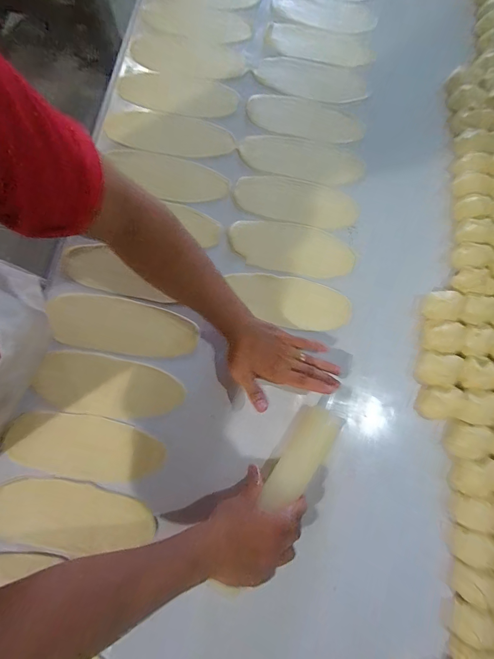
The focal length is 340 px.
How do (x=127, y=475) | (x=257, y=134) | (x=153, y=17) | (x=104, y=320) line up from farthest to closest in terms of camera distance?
(x=153, y=17), (x=257, y=134), (x=104, y=320), (x=127, y=475)

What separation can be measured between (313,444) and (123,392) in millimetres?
297

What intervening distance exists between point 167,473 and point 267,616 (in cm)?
36.5

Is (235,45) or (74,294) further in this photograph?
(235,45)

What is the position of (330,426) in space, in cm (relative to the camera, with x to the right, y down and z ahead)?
(12.5, 14.5, 50.5)

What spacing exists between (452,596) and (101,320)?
656 mm

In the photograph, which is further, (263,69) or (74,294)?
(263,69)

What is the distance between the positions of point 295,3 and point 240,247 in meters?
0.59

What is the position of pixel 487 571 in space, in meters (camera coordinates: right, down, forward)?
(0.324, 0.326, 0.453)

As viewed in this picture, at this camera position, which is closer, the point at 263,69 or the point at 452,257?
the point at 452,257

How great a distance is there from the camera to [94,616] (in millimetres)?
315

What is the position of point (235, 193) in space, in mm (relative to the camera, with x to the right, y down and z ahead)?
(-20, -242, 597)

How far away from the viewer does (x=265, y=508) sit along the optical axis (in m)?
0.46

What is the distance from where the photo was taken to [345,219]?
23.69 inches

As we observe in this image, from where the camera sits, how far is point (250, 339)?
1.578 ft

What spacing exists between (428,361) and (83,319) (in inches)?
21.71

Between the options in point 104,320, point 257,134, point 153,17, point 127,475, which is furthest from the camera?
point 153,17

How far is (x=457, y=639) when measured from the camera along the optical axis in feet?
1.50

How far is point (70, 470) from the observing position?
0.48 meters

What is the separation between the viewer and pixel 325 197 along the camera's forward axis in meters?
0.61

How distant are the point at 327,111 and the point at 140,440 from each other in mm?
691

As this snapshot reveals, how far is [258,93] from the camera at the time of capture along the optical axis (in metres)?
0.66

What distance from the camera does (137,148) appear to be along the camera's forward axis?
0.61m
